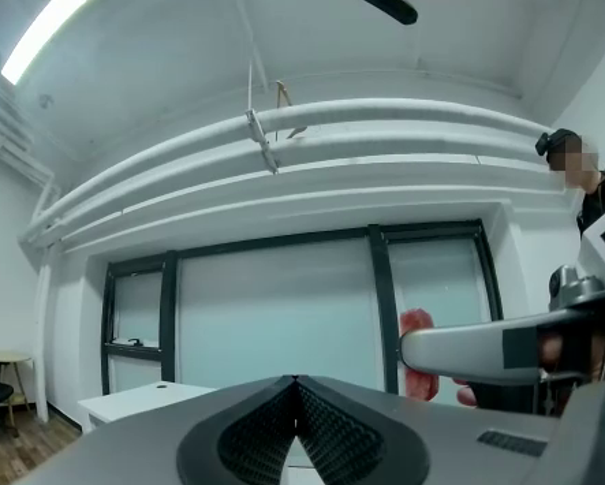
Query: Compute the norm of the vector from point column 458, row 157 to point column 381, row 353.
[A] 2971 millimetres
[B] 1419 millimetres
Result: [B]
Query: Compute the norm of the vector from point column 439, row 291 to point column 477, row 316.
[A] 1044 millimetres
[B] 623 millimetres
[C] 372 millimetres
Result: [C]
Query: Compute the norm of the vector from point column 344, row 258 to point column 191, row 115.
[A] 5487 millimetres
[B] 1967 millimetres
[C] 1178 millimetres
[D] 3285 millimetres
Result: [B]
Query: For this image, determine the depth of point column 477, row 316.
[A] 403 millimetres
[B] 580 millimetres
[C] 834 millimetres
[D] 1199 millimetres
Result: [D]
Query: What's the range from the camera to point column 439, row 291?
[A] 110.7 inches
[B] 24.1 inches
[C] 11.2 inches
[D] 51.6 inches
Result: [D]
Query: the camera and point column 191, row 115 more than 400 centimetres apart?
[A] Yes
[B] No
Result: [B]
